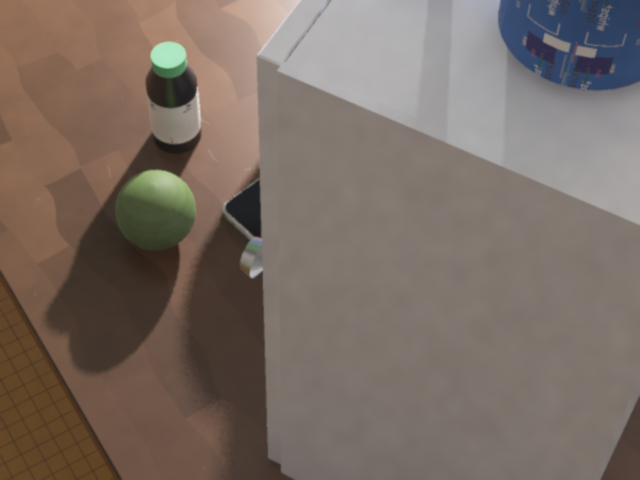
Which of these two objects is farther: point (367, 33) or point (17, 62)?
point (17, 62)

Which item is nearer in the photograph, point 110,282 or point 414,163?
point 414,163

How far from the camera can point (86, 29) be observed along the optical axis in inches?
51.77

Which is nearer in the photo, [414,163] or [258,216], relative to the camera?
[414,163]

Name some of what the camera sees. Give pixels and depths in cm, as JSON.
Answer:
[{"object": "bottle", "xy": [173, 100], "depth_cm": 116.7}]

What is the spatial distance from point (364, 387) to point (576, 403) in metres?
0.164

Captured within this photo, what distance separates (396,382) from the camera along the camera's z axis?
0.842m

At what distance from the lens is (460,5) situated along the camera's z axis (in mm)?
688

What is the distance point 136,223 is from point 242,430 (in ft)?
0.648

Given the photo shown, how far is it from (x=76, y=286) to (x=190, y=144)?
17.7 centimetres

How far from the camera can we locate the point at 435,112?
25.45 inches

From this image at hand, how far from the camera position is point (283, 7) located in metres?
1.337

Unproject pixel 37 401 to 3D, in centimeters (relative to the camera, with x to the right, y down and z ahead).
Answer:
(-41.5, 23.7, 194.9)

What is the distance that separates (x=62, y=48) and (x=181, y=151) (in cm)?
17.9

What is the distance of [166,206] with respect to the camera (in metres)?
1.117

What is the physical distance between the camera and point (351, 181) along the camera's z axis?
0.699 metres

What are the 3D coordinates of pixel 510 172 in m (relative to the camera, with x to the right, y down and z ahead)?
(0.090, -0.032, 0.628)

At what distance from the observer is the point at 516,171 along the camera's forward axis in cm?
62.6
